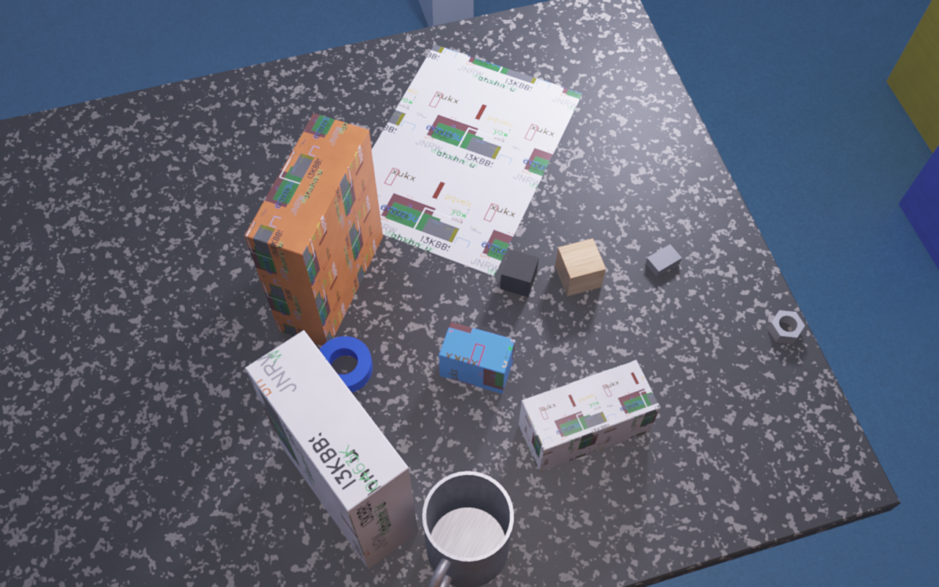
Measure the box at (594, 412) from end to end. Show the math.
Physical size: about 13.9 cm
Edges: (524, 438), (652, 391)
Apparent size = sqrt((652 - 524)^2 + (438 - 391)^2) = 136 px
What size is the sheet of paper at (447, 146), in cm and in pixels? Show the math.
Physical size: about 20.9 cm
Edges: (390, 119), (535, 189)
Apparent size = sqrt((535 - 390)^2 + (189 - 119)^2) = 161 px
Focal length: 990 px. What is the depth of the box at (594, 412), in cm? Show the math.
Depth = focal length * physical size / apparent size = 990 * 13.9 / 136 = 101.2 cm
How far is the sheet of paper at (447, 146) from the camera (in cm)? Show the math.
Depth = focal length * physical size / apparent size = 990 * 20.9 / 161 = 128.5 cm
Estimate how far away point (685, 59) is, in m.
2.50
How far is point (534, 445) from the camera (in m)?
1.01
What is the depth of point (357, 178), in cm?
101.1
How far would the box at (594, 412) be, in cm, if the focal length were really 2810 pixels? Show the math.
Depth = focal length * physical size / apparent size = 2810 * 13.9 / 136 = 287.2 cm
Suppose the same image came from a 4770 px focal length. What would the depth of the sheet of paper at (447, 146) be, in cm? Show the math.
Depth = focal length * physical size / apparent size = 4770 * 20.9 / 161 = 619.2 cm
